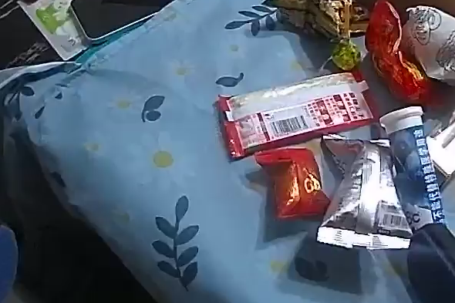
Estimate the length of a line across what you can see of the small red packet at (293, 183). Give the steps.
Physical size ≈ 3.8 cm
Edge pixels: (270, 191), (320, 176)
Size in the image = sqrt((320 - 270)^2 + (191 - 176)^2) = 52 px
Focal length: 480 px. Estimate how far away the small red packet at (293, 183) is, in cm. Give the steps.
Depth = focal length * physical size / size in the image = 480 * 3.8 / 52 = 35.1 cm
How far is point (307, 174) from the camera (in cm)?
33.8
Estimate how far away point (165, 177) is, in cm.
36.6
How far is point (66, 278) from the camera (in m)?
0.66
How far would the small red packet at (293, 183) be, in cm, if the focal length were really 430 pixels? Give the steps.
Depth = focal length * physical size / size in the image = 430 * 3.8 / 52 = 31.4 cm
